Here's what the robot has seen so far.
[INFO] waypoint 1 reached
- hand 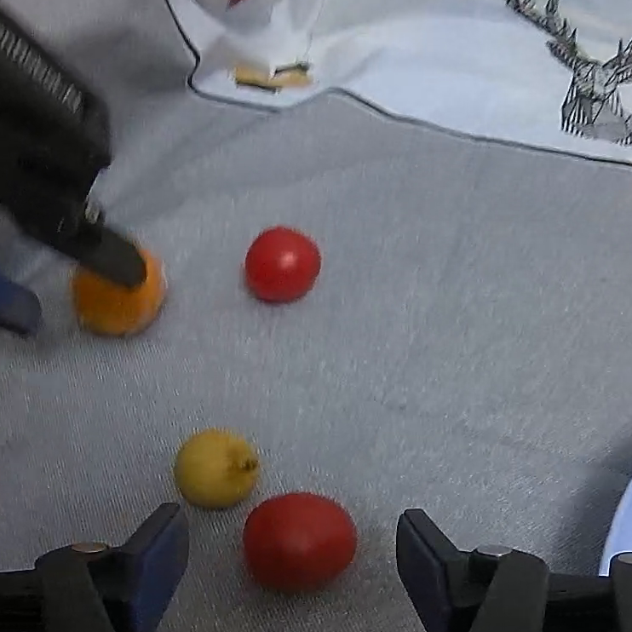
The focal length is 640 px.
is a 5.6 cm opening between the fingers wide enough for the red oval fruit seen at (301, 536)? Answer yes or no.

Yes

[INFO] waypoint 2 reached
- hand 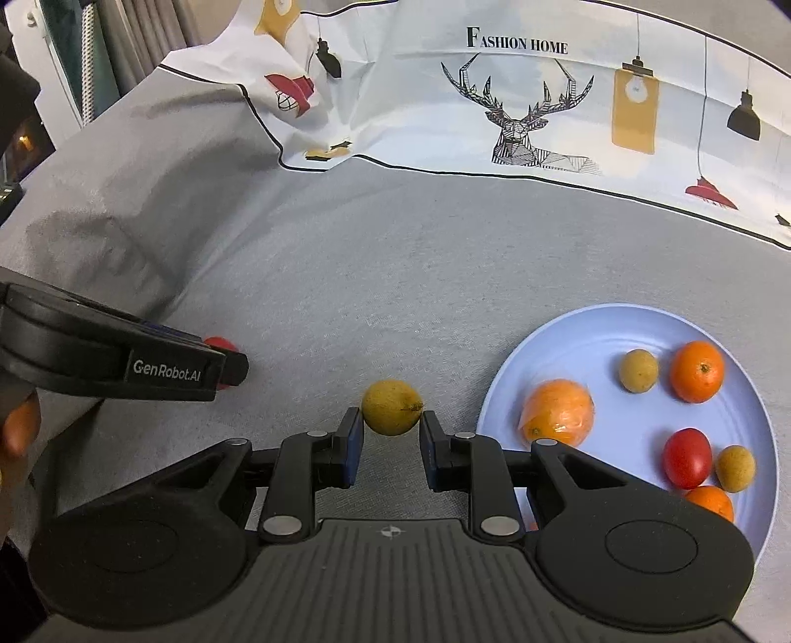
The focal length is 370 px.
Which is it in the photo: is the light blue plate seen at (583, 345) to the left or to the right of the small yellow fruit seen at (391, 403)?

Right

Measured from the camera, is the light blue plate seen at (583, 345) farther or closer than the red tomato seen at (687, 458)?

Farther

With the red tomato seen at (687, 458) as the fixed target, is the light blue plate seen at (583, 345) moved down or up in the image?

Down

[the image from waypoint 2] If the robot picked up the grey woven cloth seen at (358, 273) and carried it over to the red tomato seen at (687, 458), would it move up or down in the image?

Down

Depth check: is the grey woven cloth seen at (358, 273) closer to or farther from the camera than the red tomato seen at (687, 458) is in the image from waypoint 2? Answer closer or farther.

Farther

